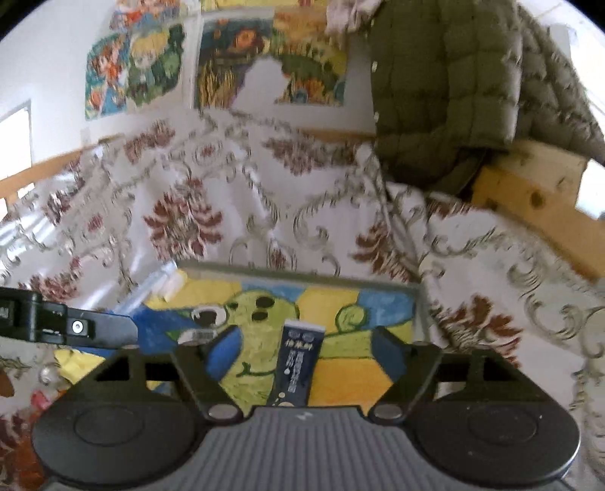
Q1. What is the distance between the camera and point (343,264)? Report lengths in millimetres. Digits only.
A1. 416

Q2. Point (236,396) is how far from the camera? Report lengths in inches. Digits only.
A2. 9.0

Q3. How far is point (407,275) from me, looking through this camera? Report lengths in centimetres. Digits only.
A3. 35.6

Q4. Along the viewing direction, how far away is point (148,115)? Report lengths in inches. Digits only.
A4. 32.5

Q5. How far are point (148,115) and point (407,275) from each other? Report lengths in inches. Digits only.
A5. 40.9

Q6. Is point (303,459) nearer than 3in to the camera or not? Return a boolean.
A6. True

